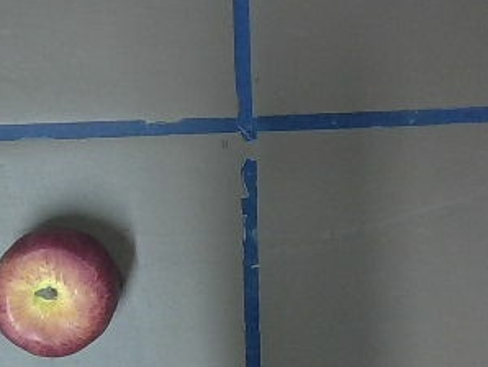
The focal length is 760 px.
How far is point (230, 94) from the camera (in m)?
0.471
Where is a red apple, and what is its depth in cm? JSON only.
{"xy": [56, 282], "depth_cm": 42.6}
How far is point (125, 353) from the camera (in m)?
0.497
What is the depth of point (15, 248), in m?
0.434
